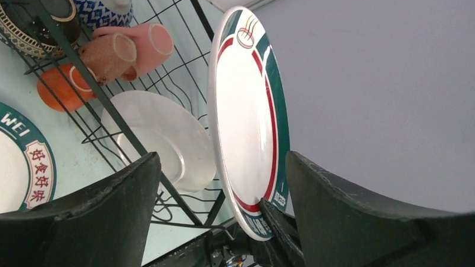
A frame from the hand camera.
Operator: I need the orange cup @ 51,77 lined up with the gripper without moving the gripper. Should I move it left or right, as it appears in the image?
Robot: Right.
Operator: For the plate @ 247,115, the stationary target, which direction must the orange cup @ 51,77 be moved horizontally in the image?
Robot: Right.
